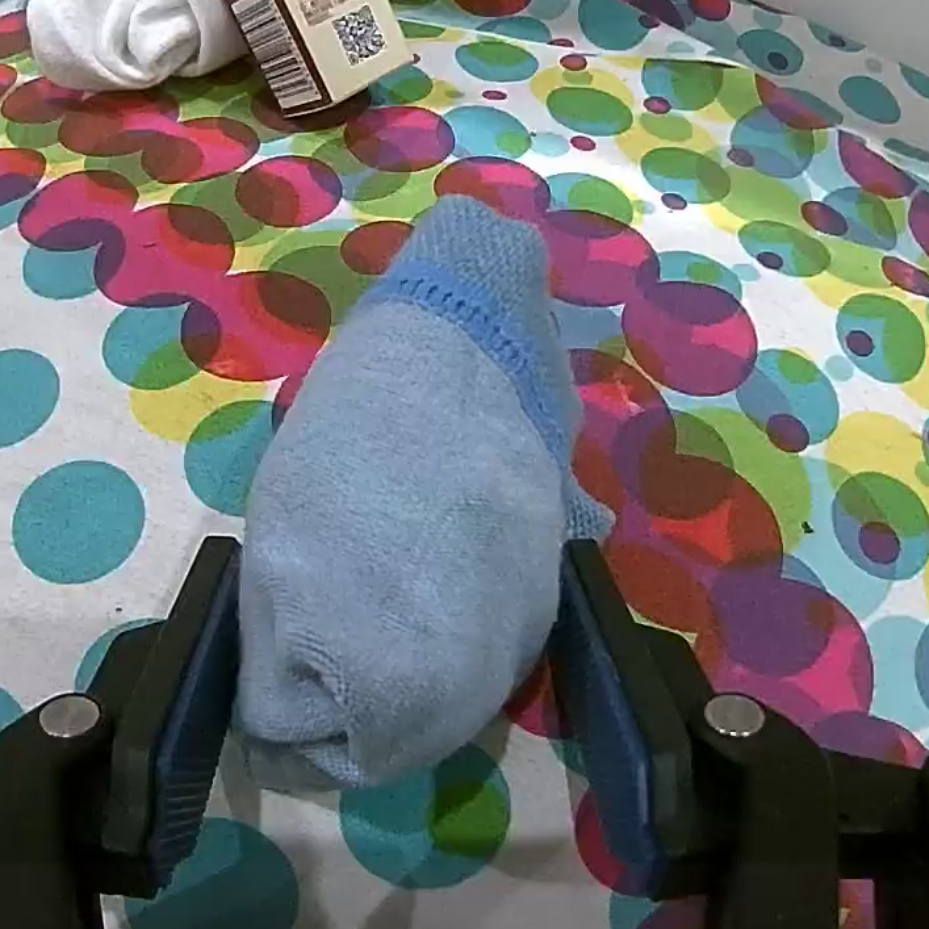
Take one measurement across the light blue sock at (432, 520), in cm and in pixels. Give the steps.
Real size ≈ 3.7 cm
Endpoints: (277, 434), (557, 590)
Size in the image = √((557 - 277)² + (590 - 434)²) = 321 px
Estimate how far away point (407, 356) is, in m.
0.087
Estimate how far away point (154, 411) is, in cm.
14.6
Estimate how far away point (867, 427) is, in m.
0.148
